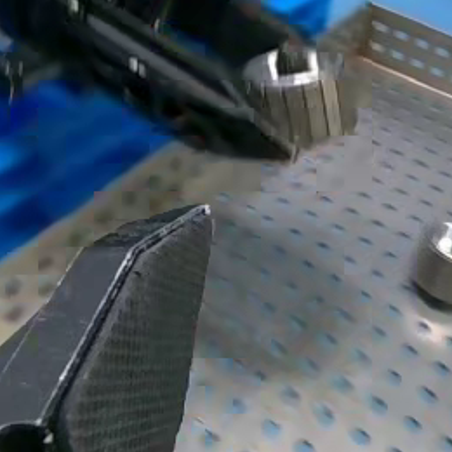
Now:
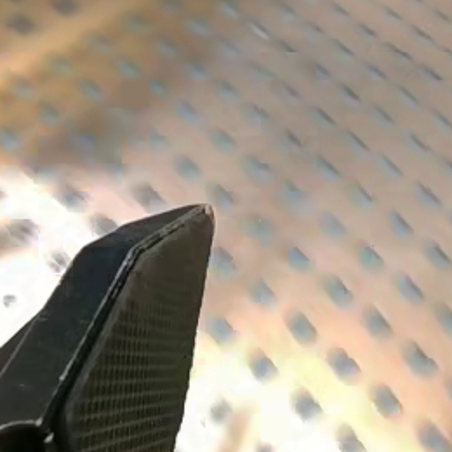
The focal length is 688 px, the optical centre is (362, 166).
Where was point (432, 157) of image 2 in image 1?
[412, 293]
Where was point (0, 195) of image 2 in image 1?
hidden
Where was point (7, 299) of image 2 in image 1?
hidden
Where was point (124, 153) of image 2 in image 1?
hidden
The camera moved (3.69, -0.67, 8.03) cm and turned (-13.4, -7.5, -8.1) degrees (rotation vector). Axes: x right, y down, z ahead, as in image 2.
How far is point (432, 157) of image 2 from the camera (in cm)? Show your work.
Same point in image 1: (412, 293)
Lens distortion: small
With the camera's turn undone = (412, 293) rotated by (13.4, 7.5, 8.1) degrees = (495, 144)
Parallax in x = 495 − 432 = 63 px
Pixels from centre = 495 − 362 = 133 px
Depth = (focal length × move right − pixels from centre × move ahead) ÷ parallax = (688 × 3.69 − 133 × 8.03) ÷ 63 = (2538.72 − 1067.99) ÷ 63 = 1470.73 ÷ 63 = 23.3 cm
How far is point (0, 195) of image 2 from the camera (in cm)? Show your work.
Same point in image 1: hidden, so can't triangulate
Depth by eye ≈ 19.3 cm
